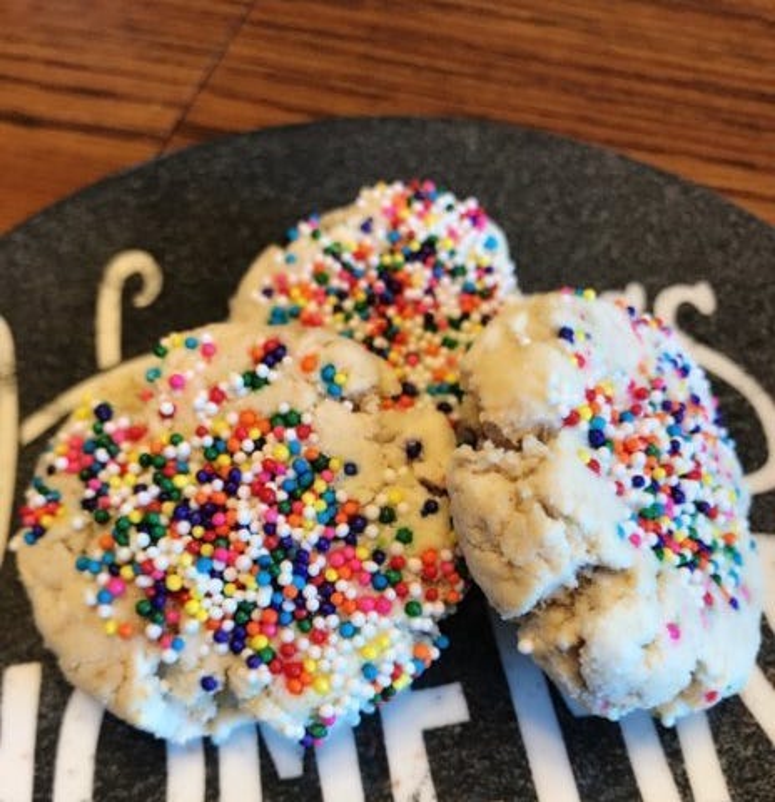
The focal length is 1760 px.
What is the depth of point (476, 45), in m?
0.309
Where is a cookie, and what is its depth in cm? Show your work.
Position in the image: (243, 535)
Opposite edges: (29, 588), (443, 485)
Size in pixels = sqrt((443 - 29)^2 + (588 - 485)^2) = 427 px
Physical size: about 5.7 cm
Depth = focal length * physical size / size in pixels = 1760 * 5.7 / 427 = 23.5 cm
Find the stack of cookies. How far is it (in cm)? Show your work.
Position in the image: (391, 493)
Opposite edges: (25, 518), (737, 463)
Size in pixels = sqrt((737 - 25)^2 + (518 - 463)^2) = 714 px
Physical size: about 9.5 cm
Depth = focal length * physical size / size in pixels = 1760 * 9.5 / 714 = 23.4 cm
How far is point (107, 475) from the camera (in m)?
0.240
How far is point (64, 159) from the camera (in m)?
0.288
